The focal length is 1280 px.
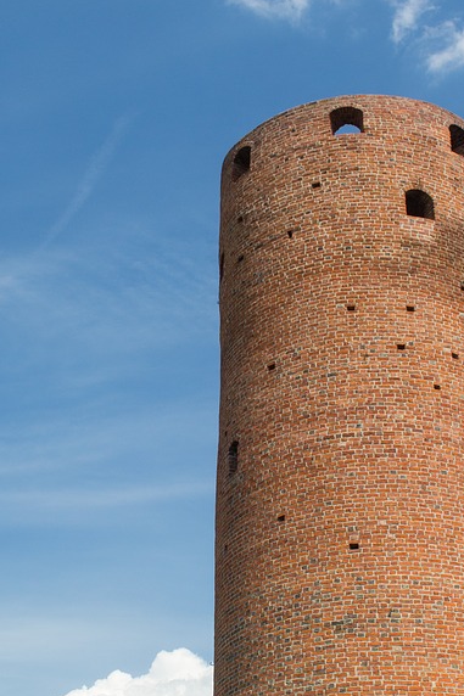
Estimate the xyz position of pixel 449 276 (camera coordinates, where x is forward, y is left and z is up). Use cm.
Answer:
(1587, -264, 86)

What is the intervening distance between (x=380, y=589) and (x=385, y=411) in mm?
2127

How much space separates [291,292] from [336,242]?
2.68 ft

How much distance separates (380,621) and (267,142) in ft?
22.6

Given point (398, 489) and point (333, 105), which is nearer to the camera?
point (398, 489)

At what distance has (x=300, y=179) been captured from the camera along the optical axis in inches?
655

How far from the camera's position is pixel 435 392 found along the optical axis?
14.9 metres

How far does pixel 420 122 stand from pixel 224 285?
329 centimetres

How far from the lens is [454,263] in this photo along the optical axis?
1604cm

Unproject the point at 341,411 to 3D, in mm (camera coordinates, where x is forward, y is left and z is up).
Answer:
(14758, -1251, -738)

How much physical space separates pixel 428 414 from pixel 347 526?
5.51 feet

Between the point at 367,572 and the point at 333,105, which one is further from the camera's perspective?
the point at 333,105

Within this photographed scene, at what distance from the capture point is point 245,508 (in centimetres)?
1507

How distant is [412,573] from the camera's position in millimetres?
13703

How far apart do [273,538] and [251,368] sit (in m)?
2.38

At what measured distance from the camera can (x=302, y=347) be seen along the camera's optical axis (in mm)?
15404

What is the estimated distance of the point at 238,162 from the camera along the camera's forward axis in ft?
58.6

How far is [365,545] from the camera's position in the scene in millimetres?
13885

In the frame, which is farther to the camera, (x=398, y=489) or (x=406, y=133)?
(x=406, y=133)

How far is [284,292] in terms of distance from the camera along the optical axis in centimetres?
1593

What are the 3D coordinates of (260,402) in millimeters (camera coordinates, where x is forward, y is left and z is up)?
(15519, -336, -660)
